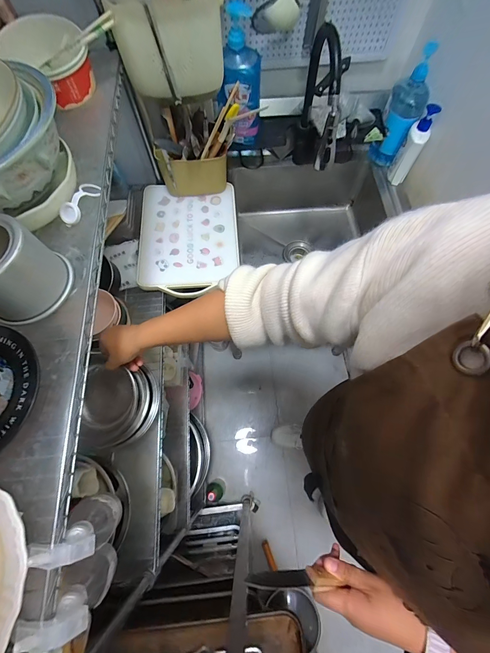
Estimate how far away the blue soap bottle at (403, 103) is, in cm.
78.3
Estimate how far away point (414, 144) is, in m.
0.75
